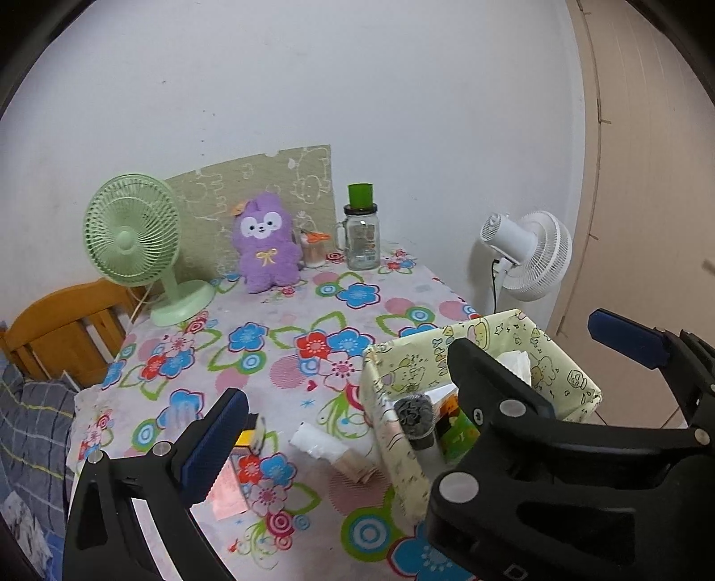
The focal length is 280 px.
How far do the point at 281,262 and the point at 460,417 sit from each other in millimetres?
456

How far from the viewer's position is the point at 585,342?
973 millimetres

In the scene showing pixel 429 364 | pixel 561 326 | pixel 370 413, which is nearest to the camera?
pixel 370 413

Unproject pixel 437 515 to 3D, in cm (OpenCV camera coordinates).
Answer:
(1.5, 4.1, 4.3)

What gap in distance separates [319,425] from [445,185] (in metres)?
0.709

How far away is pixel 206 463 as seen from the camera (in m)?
0.074

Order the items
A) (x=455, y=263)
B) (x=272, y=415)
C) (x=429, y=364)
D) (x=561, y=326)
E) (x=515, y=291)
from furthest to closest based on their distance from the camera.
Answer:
(x=561, y=326) > (x=455, y=263) > (x=515, y=291) > (x=272, y=415) > (x=429, y=364)

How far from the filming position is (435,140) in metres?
0.627

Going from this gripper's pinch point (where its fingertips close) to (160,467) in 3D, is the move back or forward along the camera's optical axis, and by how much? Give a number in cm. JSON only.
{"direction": "back", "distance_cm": 7.2}

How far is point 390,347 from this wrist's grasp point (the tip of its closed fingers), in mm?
130

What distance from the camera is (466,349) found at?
9.3 centimetres

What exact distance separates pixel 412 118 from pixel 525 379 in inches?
26.29

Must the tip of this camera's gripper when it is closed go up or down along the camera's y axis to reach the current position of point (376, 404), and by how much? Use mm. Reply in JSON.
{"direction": "down", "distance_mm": 43}

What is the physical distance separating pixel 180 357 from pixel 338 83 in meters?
0.676

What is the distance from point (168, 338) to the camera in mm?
444

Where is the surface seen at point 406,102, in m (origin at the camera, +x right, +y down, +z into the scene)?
(0.118, -0.538, 0.549)

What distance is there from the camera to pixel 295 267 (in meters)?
0.574

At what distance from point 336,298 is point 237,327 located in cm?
19.4

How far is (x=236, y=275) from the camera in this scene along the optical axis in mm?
641

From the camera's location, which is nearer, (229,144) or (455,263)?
(229,144)

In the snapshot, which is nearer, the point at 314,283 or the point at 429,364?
the point at 429,364

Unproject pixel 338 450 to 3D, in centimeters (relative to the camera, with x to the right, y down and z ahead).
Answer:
(-2.2, 13.8, 25.0)

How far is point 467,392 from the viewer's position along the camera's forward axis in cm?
8.6

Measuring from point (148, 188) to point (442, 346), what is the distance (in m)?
0.499

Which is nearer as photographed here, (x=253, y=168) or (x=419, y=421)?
(x=419, y=421)

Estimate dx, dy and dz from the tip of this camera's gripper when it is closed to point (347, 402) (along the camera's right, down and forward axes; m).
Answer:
(-0.016, 0.075, 0.193)

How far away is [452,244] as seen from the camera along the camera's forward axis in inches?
32.38
